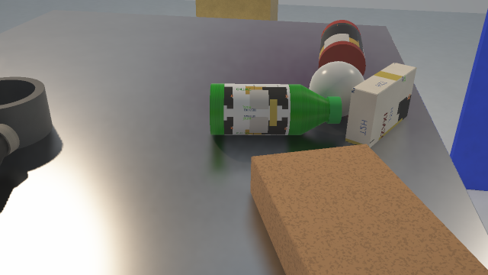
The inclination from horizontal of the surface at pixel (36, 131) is 90°.
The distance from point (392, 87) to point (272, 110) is 0.131 meters.
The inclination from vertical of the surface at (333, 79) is 41°.
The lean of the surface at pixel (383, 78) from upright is 90°.
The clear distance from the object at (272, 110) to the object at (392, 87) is 0.008 meters.
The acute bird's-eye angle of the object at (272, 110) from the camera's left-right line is 1°.
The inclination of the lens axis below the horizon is 28°.
